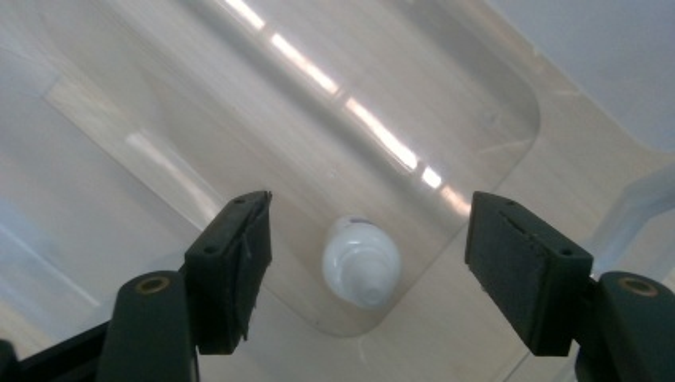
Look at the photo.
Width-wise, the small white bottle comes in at 42 millimetres.
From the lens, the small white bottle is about 185 millimetres away.
